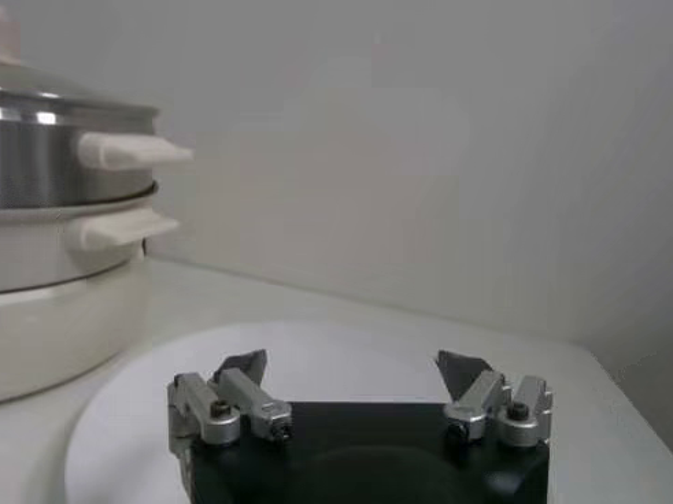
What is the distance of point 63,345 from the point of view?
33.6cm

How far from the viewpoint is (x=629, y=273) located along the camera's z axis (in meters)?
0.547

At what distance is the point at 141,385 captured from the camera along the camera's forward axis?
334 millimetres

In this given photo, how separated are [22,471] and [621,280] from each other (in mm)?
619

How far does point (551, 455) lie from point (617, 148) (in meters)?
0.354

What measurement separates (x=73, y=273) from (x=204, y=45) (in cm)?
39.9

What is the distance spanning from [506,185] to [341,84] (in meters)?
0.241

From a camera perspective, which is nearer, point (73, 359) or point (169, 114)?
point (73, 359)

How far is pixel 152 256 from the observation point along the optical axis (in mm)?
676

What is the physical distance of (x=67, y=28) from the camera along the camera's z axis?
0.630 metres

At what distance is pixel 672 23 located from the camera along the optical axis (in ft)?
1.559

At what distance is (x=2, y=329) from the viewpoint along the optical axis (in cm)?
30.0

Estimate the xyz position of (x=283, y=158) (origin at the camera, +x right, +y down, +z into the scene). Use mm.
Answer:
(-72, -126, 602)

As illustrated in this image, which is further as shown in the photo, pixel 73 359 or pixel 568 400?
pixel 568 400

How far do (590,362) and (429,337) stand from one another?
19.4 centimetres

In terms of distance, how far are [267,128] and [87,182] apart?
1.061 feet

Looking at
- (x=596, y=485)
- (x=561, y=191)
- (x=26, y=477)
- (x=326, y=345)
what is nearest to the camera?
(x=26, y=477)

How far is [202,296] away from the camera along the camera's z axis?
563mm

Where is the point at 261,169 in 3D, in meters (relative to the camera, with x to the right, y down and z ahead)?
(-0.103, -0.112, 0.609)

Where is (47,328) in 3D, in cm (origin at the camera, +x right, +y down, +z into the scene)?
(-21.0, 5.5, 32.2)

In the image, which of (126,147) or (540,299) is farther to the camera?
(540,299)

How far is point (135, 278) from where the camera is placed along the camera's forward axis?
400 mm

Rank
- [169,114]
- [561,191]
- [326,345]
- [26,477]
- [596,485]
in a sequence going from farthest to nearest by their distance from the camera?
[169,114], [561,191], [326,345], [596,485], [26,477]
